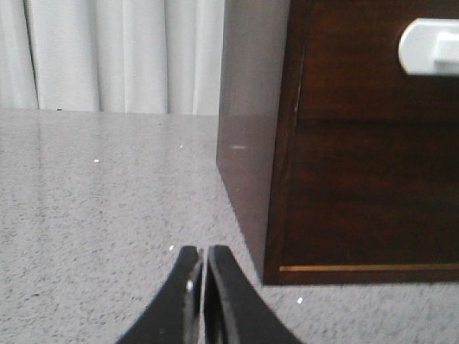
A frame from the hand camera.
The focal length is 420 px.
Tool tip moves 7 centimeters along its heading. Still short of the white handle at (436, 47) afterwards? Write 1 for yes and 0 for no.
1
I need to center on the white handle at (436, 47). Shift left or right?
Easy: right.
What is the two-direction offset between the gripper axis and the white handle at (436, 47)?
It's 13.6 centimeters right and 4.3 centimeters up in the gripper's frame.
